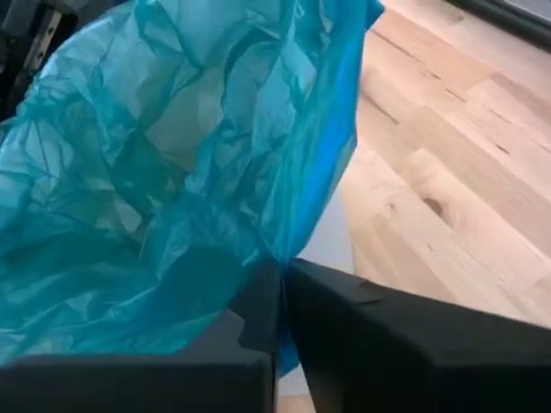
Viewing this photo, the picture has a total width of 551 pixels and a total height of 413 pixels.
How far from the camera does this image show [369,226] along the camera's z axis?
42.8 centimetres

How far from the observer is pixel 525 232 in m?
0.38

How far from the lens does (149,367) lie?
1.39 inches

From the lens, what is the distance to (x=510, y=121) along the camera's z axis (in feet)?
1.44

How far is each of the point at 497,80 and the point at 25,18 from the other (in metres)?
0.49

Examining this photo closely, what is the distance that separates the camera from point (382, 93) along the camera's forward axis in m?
0.52

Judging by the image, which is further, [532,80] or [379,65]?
[379,65]

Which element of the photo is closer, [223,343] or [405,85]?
[223,343]

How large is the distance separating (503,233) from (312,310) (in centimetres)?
37.9

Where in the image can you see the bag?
(163,196)

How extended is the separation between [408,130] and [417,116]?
0.02 metres

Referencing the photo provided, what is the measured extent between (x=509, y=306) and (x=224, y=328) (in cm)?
36.9

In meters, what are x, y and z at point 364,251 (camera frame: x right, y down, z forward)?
(0.096, 0.050, 0.416)

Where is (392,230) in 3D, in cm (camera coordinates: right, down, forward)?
(12.7, 2.6, 41.8)

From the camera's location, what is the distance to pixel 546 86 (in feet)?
1.46

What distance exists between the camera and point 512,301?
1.165 ft

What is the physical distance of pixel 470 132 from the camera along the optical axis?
0.45m

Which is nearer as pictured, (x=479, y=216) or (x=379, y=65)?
(x=479, y=216)
